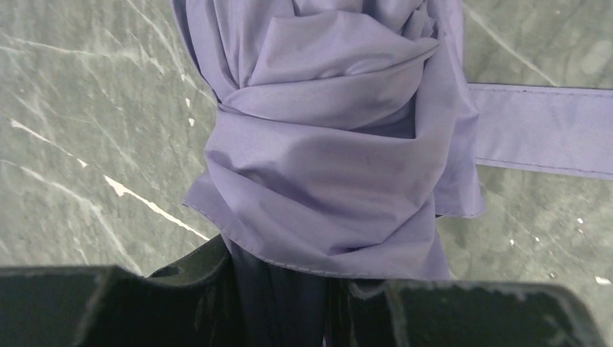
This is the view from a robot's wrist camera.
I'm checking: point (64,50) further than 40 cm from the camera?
no
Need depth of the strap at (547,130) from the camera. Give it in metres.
0.111 m
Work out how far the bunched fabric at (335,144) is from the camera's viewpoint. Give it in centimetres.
7.8 cm
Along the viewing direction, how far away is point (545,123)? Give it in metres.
0.111 m
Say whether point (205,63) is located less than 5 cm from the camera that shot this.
no
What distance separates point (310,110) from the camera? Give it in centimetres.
8.0 cm
